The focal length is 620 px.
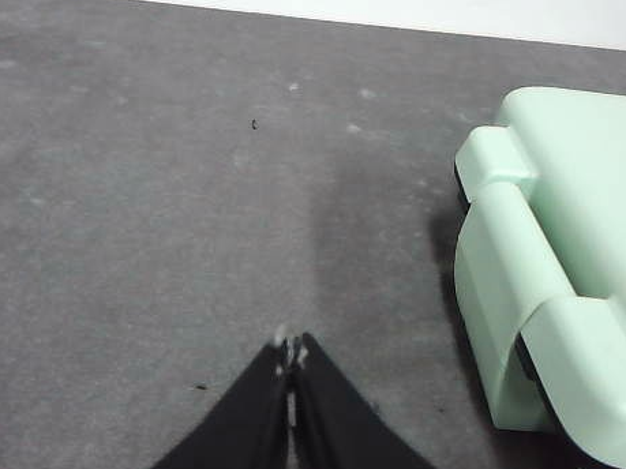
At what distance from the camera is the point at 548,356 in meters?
0.201

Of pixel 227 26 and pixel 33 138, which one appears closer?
pixel 33 138

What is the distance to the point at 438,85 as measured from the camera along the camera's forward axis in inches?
21.97

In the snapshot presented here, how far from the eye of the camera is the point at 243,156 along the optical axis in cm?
41.3

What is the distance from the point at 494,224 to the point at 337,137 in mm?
212

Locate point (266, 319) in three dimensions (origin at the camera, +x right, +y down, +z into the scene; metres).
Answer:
(-0.022, 0.040, 0.293)

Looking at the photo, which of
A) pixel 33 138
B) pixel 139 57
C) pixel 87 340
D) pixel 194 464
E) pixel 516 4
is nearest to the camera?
pixel 194 464

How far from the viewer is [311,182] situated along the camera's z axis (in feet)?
1.304

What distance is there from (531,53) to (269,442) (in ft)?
2.142

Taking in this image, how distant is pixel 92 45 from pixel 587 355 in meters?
0.499

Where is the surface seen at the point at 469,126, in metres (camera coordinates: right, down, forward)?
(0.124, -0.086, 0.493)

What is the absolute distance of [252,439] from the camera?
83 millimetres

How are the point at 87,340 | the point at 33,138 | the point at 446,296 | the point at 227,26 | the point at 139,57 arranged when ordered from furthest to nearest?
the point at 227,26, the point at 139,57, the point at 33,138, the point at 446,296, the point at 87,340

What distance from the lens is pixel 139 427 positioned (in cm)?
23.9

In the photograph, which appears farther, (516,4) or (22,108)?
(516,4)

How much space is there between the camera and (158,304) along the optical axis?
0.292 m

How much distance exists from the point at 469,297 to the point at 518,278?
0.172 feet

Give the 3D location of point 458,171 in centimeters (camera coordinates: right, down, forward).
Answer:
(7.2, -3.2, 31.0)

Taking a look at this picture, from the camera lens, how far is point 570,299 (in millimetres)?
208

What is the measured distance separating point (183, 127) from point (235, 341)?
0.684ft

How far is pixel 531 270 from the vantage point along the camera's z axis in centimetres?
22.8

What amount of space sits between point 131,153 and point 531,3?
49.5 cm

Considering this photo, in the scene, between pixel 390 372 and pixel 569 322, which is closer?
pixel 569 322
